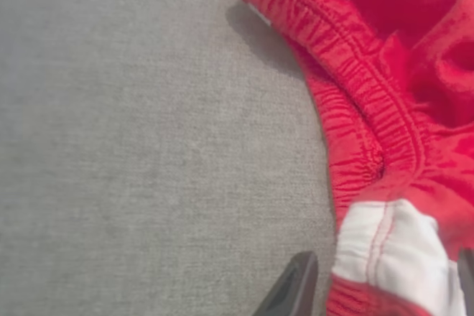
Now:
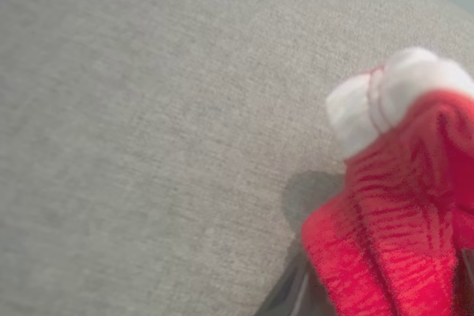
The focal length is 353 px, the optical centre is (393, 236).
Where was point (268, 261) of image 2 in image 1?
[174, 100]
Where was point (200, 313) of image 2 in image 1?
[131, 132]
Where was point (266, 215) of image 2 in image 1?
[166, 76]
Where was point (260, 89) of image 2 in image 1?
[146, 9]
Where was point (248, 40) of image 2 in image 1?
out of view
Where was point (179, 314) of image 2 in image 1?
[116, 134]
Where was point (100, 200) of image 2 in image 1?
[47, 88]
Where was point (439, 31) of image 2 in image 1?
out of view
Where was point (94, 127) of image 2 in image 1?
[33, 53]
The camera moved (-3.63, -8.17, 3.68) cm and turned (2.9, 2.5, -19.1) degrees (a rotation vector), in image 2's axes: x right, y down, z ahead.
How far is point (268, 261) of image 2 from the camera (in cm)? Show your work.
Same point in image 1: (174, 100)
Lens distortion: small
Without the rotation = (174, 100) rotated by (-2.9, -2.5, 19.1) degrees = (212, 50)
Disparity in y = 50 - 261 = -211 px
Pixels from centre = 50 - 236 = -186 px
Depth = (focal length * move down - pixels from centre * move ahead) / disparity = (353 * (-8.17) - (-186) * 3.68) / (-211) = (-2884.01 - (-684.48)) / (-211) = -2199.53 / (-211) = 10.4 cm
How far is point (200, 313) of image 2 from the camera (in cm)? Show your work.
Same point in image 1: (131, 132)
Lens distortion: too large to triangulate
Depth ~ 8.8 cm
